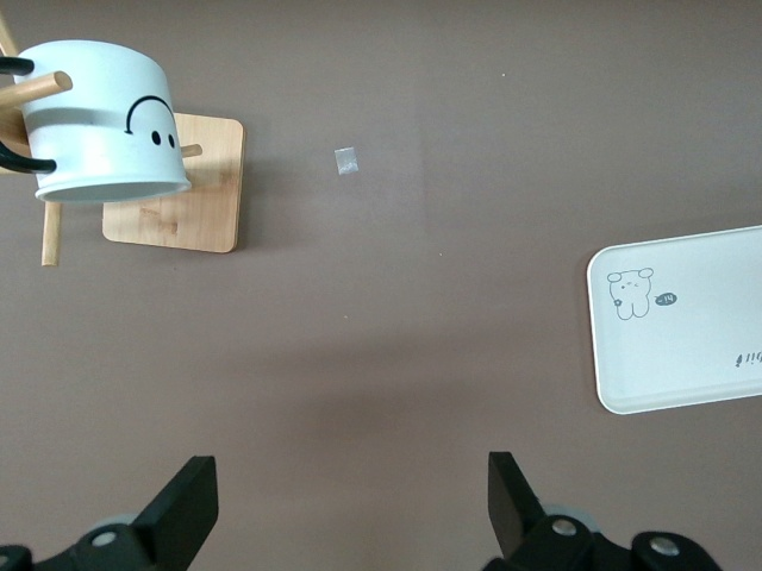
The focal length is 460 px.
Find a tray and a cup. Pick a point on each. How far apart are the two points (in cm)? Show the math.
Tray: pixel (675, 302), depth ~ 58.4 cm
Cup: pixel (104, 143), depth ~ 27.6 cm
Gap in the image plane ~ 55.1 cm
Depth gap = 58.4 - 27.6 = 30.8 cm
Total distance = sqrt(gap in the image plane**2 + depth gap**2) = sqrt(55.1**2 + 30.8**2) = 63.1 cm
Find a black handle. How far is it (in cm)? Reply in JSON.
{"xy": [36, 165], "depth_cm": 26.1}
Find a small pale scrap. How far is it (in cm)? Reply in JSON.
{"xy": [345, 155], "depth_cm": 56.0}
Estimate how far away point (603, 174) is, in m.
0.570
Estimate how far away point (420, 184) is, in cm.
56.6
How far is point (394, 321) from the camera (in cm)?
58.0
